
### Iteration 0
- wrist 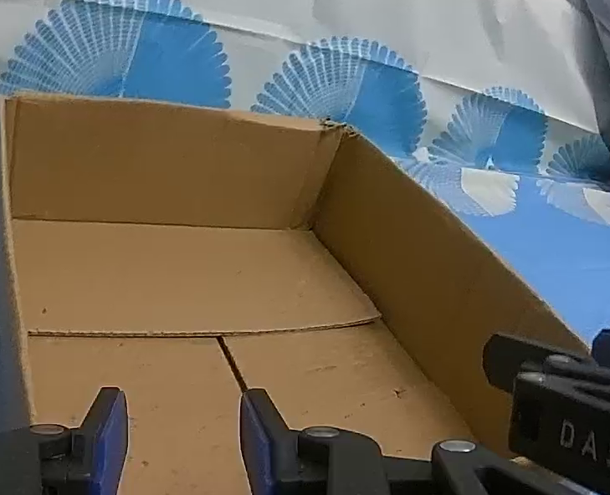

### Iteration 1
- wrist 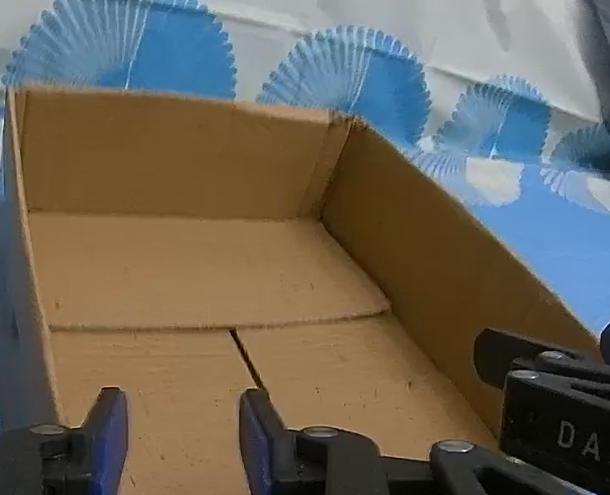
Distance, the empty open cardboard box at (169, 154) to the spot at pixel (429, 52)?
about 514 mm
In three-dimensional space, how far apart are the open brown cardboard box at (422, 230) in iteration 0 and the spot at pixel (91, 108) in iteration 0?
about 252 mm
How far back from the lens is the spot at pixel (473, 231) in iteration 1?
about 410 mm
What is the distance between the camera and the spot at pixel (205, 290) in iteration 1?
about 433 mm
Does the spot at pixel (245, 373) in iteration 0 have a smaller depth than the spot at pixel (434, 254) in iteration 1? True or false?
true
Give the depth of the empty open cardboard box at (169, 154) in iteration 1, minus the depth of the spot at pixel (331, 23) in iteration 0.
-296 mm
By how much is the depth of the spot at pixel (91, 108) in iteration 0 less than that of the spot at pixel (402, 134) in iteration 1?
458 mm
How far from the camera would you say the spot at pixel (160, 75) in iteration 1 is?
about 677 mm
